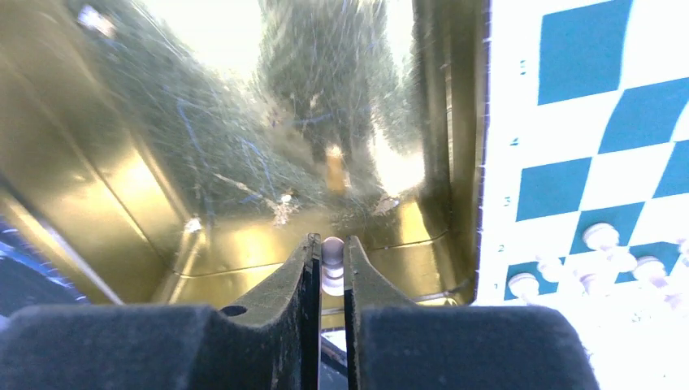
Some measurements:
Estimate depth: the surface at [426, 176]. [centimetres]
17.6 cm
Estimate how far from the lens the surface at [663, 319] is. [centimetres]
27.0 cm
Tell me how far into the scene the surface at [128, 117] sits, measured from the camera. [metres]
0.152 m
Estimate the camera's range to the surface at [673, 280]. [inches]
9.5 in
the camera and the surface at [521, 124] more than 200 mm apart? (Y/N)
N
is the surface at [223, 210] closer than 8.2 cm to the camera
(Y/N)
N
